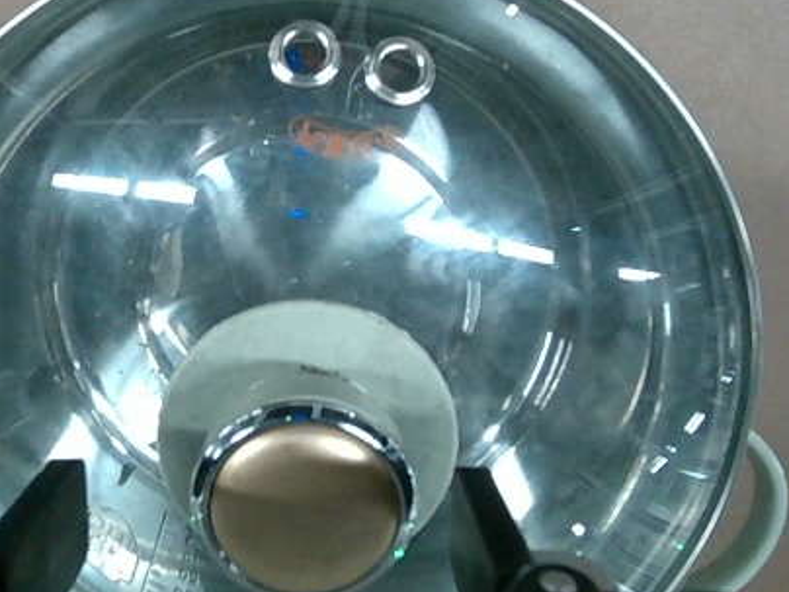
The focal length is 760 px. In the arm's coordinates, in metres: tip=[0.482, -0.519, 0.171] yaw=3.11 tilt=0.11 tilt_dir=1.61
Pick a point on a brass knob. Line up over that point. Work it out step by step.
Brass knob: pixel (307, 510)
Going straight down, the gripper lands at: (269, 517)
Gap right in the picture ≈ 0.010 m
Gap up in the picture ≈ 0.012 m
Picture right, in the arm's axes = (cos(yaw), sin(yaw)) = (cos(3.11), sin(3.11)) = (-1.000, 0.032)
Picture up, in the arm's axes = (-sin(yaw), cos(yaw)) = (-0.032, -1.000)
Move = gap right × picture right + gap up × picture up = 0.010 × (-1.000, 0.032) + 0.012 × (-0.032, -1.000) = (-0.010, -0.012) m
Target = tip + move = (0.482, -0.519) + (-0.010, -0.012) = (0.472, -0.531) m
Distance to move = √((-0.010)² + (-0.012)²) = 0.016 m
Lined up already (within 0.02 m)? 0.016 < 0.02, so yes
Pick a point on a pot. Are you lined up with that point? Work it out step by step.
Pot: pixel (307, 213)
Going straight down, the gripper lands at: (269, 517)
Gap right in the picture ≈ 0.010 m
Gap up in the picture ≈ 0.056 m
Picture right, in the arm's axes = (cos(yaw), sin(yaw)) = (cos(3.11), sin(3.11)) = (-1.000, 0.032)
Picture up, in the arm's axes = (-sin(yaw), cos(yaw)) = (-0.032, -1.000)
Move = gap right × picture right + gap up × picture up = 0.010 × (-1.000, 0.032) + 0.056 × (-0.032, -1.000) = (-0.012, -0.056) m
Target = tip + move = (0.482, -0.519) + (-0.012, -0.056) = (0.470, -0.575) m
Distance to move = √((-0.012)² + (-0.056)²) = 0.057 m
Lined up (within 0.02 m)? 0.057 ≥ 0.02, so no
